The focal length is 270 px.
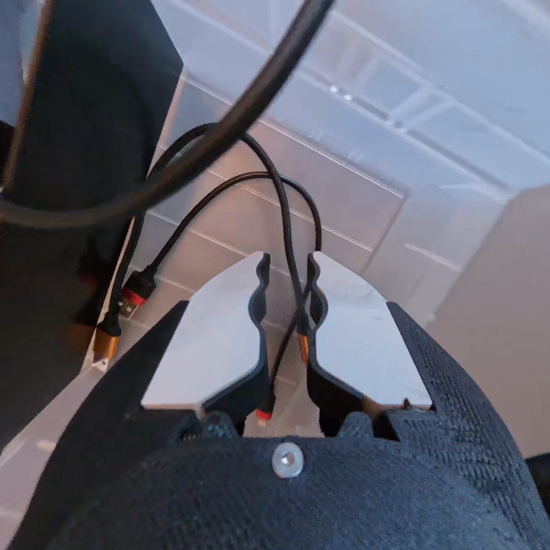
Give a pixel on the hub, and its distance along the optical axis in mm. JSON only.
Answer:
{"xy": [80, 125], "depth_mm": 86}

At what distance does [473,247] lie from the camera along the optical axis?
112 millimetres

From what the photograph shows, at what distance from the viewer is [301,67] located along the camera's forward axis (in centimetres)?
9.0

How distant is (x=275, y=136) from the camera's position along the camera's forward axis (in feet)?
0.47

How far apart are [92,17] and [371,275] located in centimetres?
15.7

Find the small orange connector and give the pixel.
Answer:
(303, 343)

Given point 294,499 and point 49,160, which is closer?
point 294,499

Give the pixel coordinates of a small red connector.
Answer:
[263,413]

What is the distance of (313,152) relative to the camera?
0.477 ft

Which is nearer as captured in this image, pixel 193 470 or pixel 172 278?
pixel 193 470

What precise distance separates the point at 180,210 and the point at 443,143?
128 millimetres

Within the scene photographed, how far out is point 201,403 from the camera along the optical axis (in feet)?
0.21

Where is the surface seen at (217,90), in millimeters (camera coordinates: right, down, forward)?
(-28, -92, 137)

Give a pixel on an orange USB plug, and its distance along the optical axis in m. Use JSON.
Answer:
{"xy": [107, 345], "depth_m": 0.167}

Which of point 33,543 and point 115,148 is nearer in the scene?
point 33,543

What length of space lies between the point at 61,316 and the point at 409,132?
15.9 centimetres

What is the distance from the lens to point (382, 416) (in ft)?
0.20

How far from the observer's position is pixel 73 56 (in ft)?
0.24

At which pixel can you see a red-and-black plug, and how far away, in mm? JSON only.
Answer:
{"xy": [136, 295], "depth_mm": 159}

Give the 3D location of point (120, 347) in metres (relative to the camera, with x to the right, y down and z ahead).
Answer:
(-0.098, 0.046, 0.179)

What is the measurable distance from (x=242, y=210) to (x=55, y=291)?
0.297 ft

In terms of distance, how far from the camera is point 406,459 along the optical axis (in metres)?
0.05
